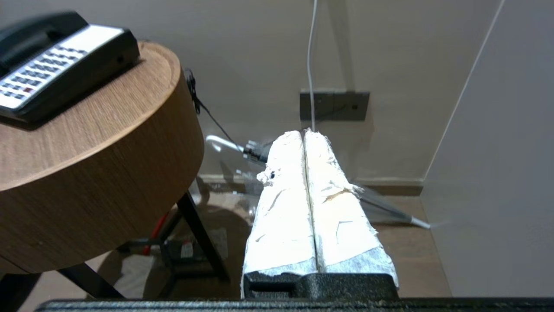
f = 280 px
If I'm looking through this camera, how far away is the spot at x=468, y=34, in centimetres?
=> approx. 57.1 cm
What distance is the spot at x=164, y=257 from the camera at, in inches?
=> approx. 32.4 in
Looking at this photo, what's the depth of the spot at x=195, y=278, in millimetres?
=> approx. 795 mm
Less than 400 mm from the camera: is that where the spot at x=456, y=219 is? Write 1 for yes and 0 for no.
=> 0
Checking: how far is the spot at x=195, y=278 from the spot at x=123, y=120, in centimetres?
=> approx. 58.9 cm
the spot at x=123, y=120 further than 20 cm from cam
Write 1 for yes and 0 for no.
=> 1
